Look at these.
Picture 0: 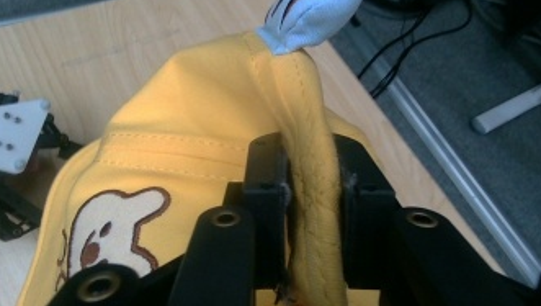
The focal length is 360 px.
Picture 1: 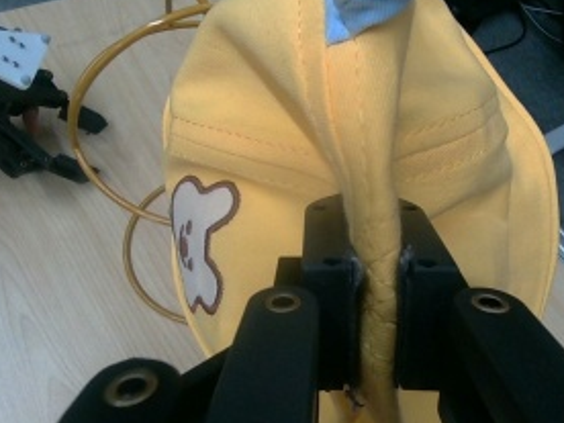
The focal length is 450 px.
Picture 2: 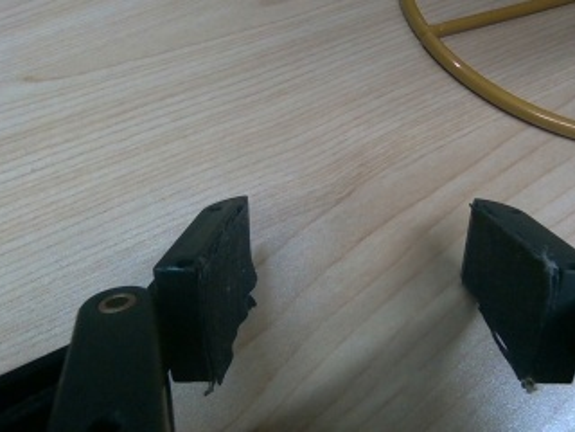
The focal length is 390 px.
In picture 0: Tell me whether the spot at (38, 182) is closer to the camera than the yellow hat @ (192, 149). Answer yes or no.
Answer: no
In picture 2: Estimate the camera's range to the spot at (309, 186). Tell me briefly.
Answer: Depth: 12.2 cm.
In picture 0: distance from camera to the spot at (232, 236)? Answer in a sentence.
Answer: That's 6.6 cm.
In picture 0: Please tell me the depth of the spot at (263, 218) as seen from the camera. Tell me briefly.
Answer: Depth: 7.9 cm.
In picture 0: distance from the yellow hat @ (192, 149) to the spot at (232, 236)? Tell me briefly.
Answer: Just about 6.5 cm.
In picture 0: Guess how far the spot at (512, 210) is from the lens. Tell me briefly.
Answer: About 119.1 cm from the camera.
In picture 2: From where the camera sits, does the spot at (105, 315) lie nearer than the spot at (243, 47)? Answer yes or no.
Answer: yes
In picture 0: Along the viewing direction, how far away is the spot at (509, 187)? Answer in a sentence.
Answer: Its depth is about 122.9 cm.
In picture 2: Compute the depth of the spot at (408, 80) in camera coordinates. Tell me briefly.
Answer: About 13.6 cm from the camera.
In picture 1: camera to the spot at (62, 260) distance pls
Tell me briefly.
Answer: Maybe 40.9 cm.
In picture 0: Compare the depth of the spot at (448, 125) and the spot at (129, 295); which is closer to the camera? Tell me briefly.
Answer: The spot at (129, 295), it seems.
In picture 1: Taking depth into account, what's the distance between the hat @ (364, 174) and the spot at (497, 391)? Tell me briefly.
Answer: Around 4.5 cm, point to point.
